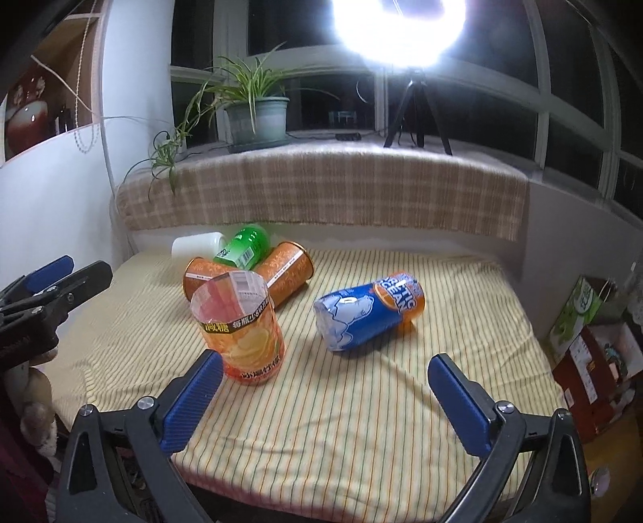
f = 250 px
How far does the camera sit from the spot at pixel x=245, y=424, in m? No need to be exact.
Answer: About 0.21 metres.
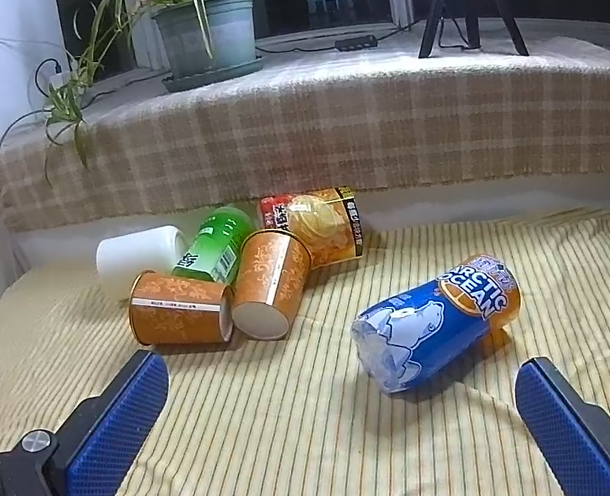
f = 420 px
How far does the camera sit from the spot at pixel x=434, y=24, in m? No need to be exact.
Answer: About 0.42 metres.
